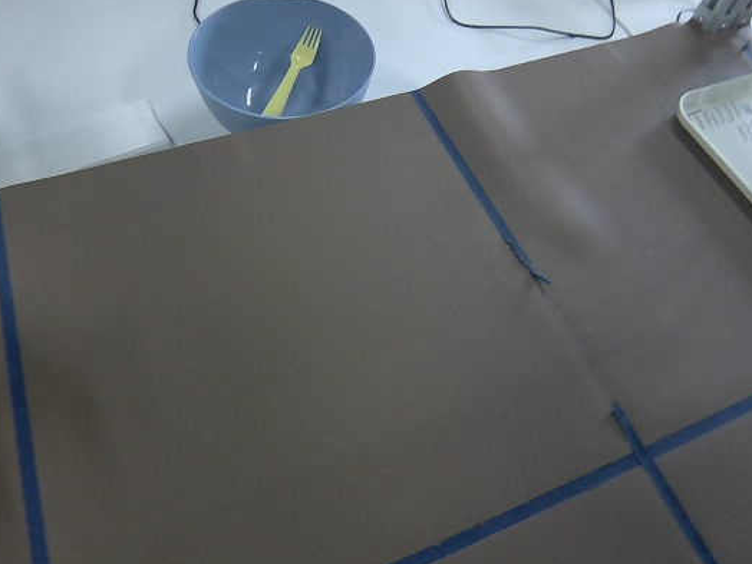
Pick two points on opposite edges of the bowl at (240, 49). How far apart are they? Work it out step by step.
True size ≈ 19.3 cm
Edges: (193, 76), (367, 35)
Size in pixels = √((367 - 193)² + (76 - 35)²) = 179 px
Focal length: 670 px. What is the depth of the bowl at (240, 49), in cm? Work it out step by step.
Distance from the camera = focal length × true size / size in pixels = 670 × 19.3 / 179 = 72.2 cm
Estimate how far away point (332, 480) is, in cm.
45.5
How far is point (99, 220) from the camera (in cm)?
55.4
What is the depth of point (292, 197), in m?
0.586
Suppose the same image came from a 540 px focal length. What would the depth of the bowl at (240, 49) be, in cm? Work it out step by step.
Distance from the camera = focal length × true size / size in pixels = 540 × 19.3 / 179 = 58.2 cm
